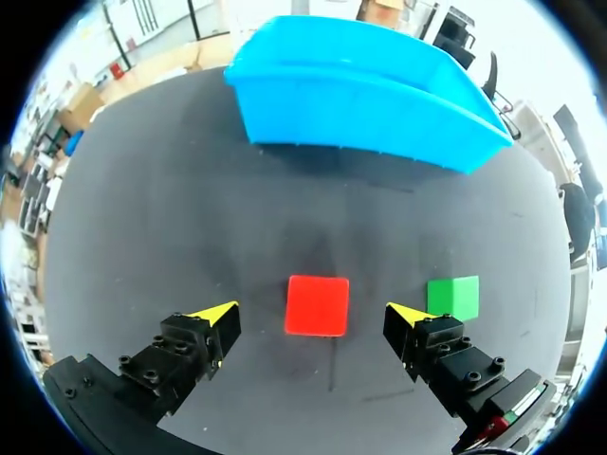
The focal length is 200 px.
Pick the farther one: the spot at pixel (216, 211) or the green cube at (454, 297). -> My answer is the spot at pixel (216, 211).
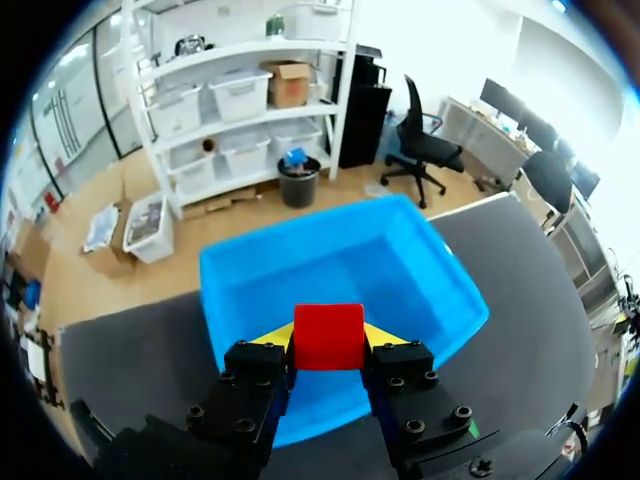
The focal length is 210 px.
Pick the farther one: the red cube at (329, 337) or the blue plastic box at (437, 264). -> My answer is the blue plastic box.
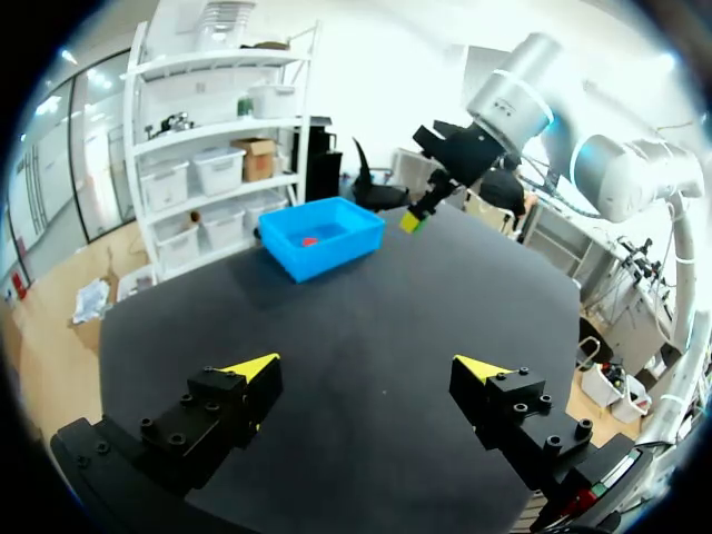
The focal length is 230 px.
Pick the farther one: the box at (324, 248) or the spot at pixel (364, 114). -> My answer is the spot at pixel (364, 114).
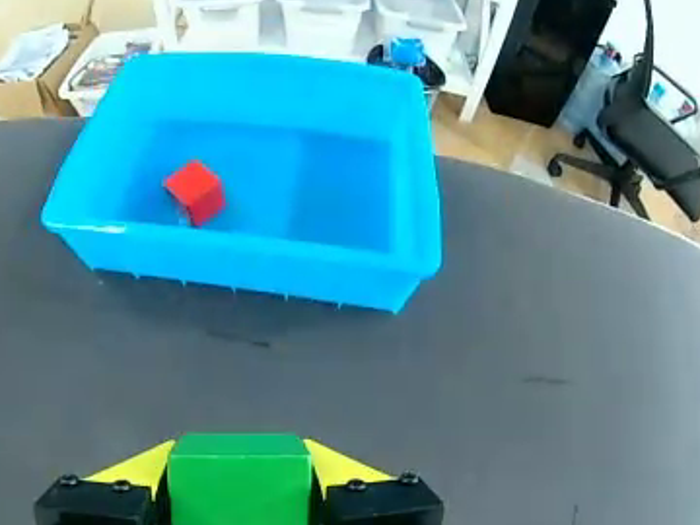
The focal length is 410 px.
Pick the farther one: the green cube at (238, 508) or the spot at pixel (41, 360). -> My answer is the spot at pixel (41, 360).
